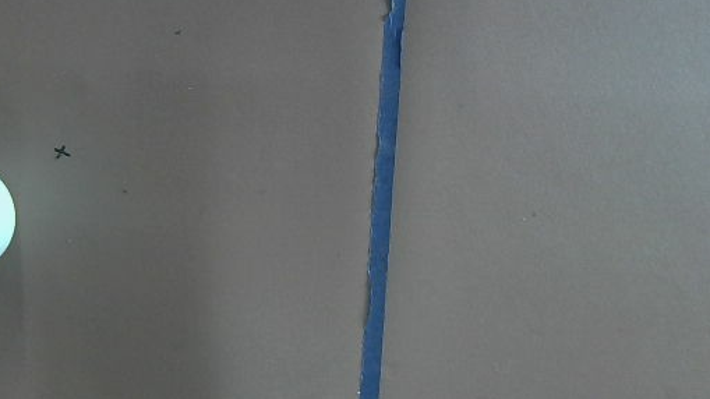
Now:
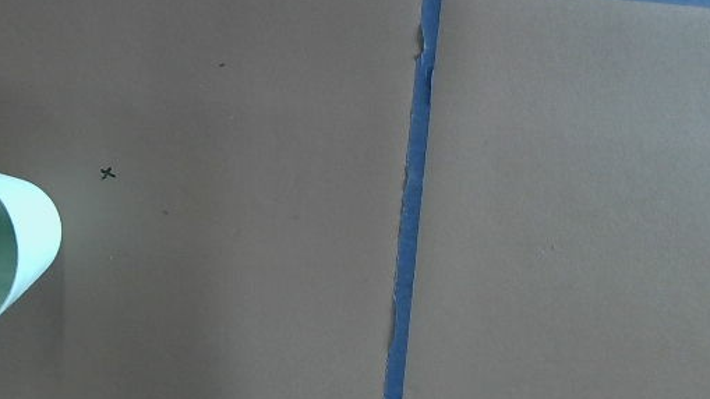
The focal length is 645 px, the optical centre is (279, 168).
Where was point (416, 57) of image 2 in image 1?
[384, 17]
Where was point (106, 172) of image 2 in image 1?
[60, 151]
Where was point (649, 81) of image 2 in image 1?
[632, 34]
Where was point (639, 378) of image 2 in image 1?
[627, 347]
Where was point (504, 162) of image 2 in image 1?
[480, 126]
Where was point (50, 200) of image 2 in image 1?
[1, 182]
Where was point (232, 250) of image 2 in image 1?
[196, 228]
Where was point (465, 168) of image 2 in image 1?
[439, 133]
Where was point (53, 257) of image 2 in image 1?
[7, 242]
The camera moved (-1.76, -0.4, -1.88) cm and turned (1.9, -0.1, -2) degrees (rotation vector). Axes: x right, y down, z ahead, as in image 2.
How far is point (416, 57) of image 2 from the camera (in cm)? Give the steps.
In image 1: (384, 17)
Lens distortion: small
With the camera's turn undone = (384, 17) rotated by (-1.9, 0.1, 2) degrees = (389, 43)
Parallax in x = 389 - 416 = -27 px
Pixels from centre = 389 - 279 = 110 px
Depth = (focal length * move right - pixels from centre * move ahead) / parallax = (645 * (-1.76) - 110 * (-1.88)) / (-27) = (-1135.2 - (-206.8)) / (-27) = -928.4 / (-27) = 34.4 cm
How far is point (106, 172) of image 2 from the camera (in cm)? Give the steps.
In image 1: (60, 151)
Lens distortion: small
With the camera's turn undone = (60, 151) rotated by (-1.9, 0.1, 2) degrees = (62, 165)
Parallax in x = 62 - 106 = -44 px
Pixels from centre = 62 - 279 = -217 px
Depth = (focal length * move right - pixels from centre * move ahead) / parallax = (645 * (-1.76) - (-217) * (-1.88)) / (-44) = (-1135.2 - 407.96) / (-44) = -1543.16 / (-44) = 35.1 cm
